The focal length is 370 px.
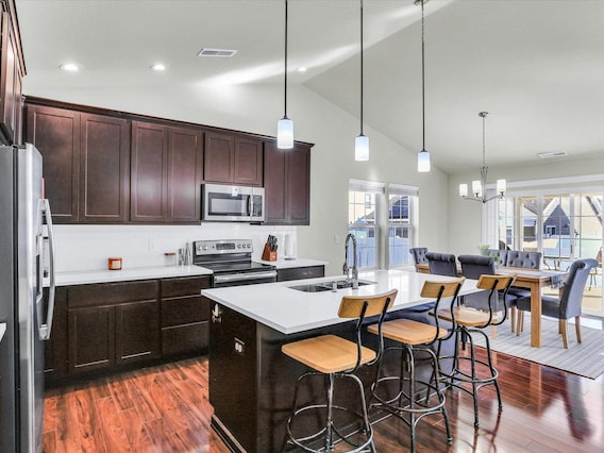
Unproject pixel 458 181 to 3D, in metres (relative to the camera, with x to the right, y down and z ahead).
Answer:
(3.01, -0.87, 7.27)

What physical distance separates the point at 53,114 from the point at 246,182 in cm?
197

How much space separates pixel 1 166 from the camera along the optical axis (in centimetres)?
165

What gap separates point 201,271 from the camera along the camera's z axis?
3643 millimetres

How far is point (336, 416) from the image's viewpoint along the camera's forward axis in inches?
91.7

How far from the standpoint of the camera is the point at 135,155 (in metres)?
3.59

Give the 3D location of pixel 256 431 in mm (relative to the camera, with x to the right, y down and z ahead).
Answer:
(-242, 1090, 1982)

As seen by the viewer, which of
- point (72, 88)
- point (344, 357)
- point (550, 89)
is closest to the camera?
point (344, 357)

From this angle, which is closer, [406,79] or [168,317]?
[168,317]

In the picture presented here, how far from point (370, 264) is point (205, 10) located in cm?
459

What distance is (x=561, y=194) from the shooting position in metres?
6.03

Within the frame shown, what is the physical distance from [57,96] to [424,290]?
350 cm

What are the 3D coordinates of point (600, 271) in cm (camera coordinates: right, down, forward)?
(445, 68, 570)

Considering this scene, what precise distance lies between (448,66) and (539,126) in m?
1.76

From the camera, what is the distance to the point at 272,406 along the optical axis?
204cm

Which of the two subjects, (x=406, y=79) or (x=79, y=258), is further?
(x=406, y=79)

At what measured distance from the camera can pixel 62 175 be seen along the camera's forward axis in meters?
3.18

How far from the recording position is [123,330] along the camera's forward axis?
3225 millimetres

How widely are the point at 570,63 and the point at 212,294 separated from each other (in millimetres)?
3971

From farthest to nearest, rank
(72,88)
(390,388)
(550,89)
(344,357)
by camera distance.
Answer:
(550,89), (72,88), (390,388), (344,357)

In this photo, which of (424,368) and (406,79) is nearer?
(424,368)

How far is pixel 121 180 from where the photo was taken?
11.5ft

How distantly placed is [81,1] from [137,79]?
1524mm
